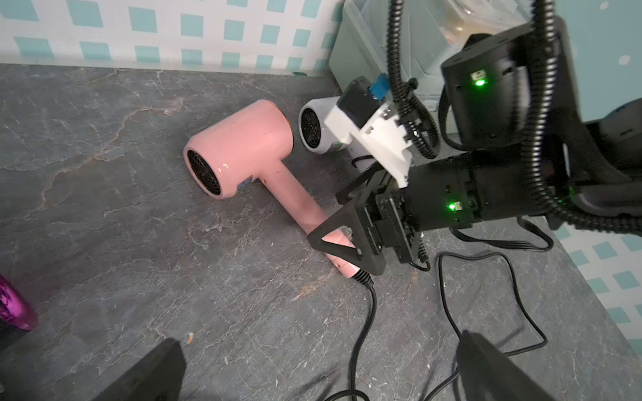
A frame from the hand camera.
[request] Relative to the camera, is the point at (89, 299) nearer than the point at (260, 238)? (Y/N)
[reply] Y
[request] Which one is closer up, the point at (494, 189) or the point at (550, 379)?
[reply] the point at (494, 189)
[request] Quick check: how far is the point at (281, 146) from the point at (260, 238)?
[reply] 10.7 centimeters
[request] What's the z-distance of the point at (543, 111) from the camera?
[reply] 15.1 centimeters
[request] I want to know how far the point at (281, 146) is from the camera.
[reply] 32.6 centimeters
